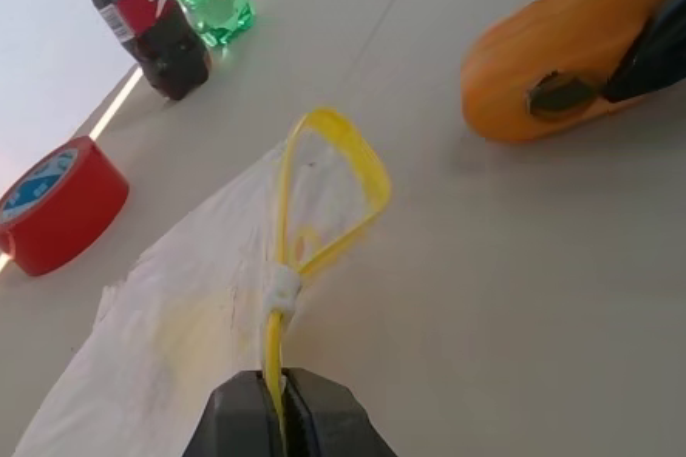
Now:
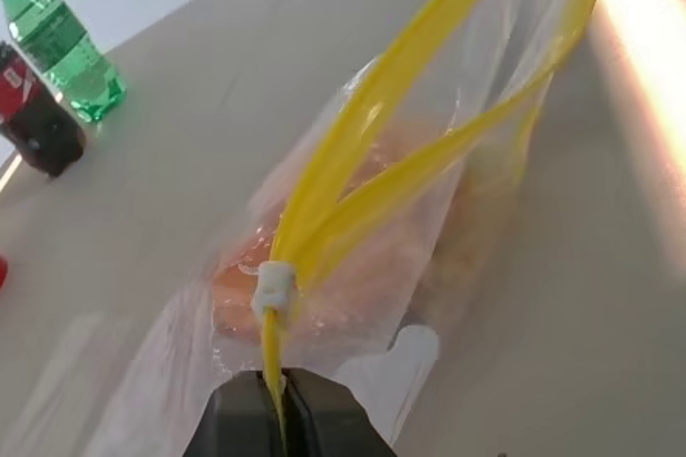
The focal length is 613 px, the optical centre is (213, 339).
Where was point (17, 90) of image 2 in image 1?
[152, 4]
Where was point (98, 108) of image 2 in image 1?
[225, 32]
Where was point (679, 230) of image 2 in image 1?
out of view
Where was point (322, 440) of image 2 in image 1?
on the gripper
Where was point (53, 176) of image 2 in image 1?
[174, 100]
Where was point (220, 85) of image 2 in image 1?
[369, 11]
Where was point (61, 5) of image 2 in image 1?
out of view
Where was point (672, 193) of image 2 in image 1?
out of view
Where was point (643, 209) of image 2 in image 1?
out of view
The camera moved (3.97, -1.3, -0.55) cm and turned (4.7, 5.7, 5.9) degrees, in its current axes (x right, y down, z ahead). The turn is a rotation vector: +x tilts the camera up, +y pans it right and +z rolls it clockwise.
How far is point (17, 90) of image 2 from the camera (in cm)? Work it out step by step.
In image 1: (152, 4)
Lens distortion: small
Without the rotation = (152, 4) rotated by (-4.7, -5.7, -5.9) degrees = (62, 72)
Parallax in x = 62 - 17 = 45 px
Pixels from centre = 62 - 213 = -151 px
Depth = (focal length · move right - pixels from centre · move ahead) / parallax = (613 · 3.97 - (-151) · (-0.55)) / 45 = (2433.61 - 83.05) / 45 = 2350.56 / 45 = 52.2 cm
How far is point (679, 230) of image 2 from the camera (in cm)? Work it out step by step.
In image 1: out of view, so can't triangulate
Depth by eye ≈ 15.9 cm
